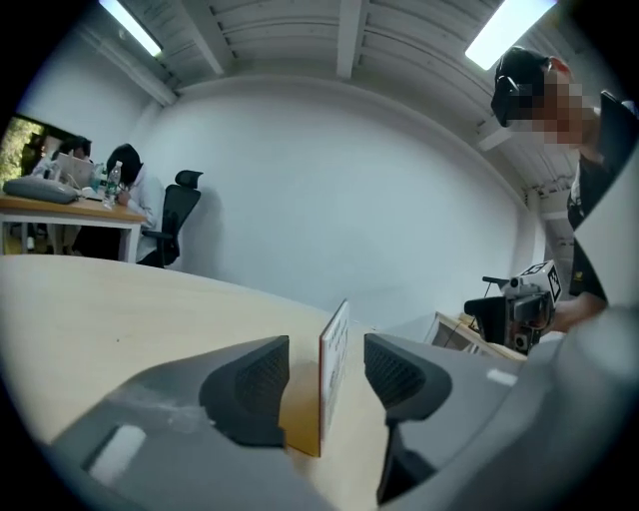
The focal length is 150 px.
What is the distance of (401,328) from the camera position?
1.231 meters

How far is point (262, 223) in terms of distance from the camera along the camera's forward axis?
3.822 feet

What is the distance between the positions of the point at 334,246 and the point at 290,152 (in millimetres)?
898

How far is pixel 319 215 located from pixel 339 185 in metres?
0.296

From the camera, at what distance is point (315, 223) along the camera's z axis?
116.1 centimetres

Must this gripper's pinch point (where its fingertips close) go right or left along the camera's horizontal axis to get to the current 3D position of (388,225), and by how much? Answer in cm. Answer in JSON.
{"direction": "right", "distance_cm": 51.9}

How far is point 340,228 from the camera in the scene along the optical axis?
116.3cm

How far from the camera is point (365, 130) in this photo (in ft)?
3.534

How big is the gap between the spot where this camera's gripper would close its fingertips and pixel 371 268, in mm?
1143

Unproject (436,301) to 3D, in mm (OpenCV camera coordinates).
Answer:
(1062, 388, 1206)

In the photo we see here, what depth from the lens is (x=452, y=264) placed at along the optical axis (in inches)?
46.26

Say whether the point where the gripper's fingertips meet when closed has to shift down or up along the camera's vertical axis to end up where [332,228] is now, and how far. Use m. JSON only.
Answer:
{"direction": "up", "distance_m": 0.311}

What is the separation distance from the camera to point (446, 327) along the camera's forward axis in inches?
44.01

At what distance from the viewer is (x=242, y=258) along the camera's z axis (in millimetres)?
1192

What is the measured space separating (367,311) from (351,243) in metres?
0.596

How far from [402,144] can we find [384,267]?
1154mm

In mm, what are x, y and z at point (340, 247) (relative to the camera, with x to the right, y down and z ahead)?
(133, -109, 1176)

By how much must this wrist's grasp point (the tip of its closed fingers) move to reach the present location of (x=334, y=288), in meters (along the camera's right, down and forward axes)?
(0.080, 0.175, 1.096)

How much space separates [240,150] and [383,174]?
1312 millimetres

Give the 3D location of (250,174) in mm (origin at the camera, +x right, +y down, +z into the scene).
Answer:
(-642, -755, 1128)

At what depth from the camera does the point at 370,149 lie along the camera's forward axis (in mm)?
1096

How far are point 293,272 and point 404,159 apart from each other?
1.399 m
